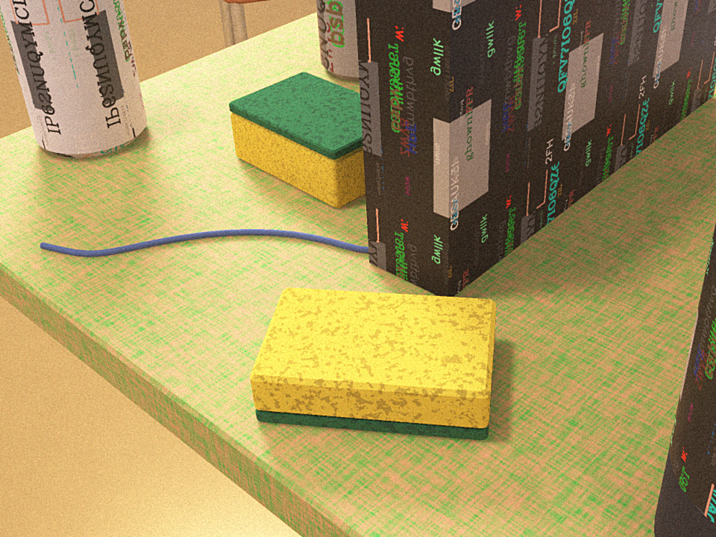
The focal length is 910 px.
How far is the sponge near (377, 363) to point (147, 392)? 11.8 cm.
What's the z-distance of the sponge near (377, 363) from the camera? 37.8 cm.
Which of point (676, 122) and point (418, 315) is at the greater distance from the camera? Point (676, 122).
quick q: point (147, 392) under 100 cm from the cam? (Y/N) Y.
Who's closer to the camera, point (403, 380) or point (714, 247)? Point (714, 247).
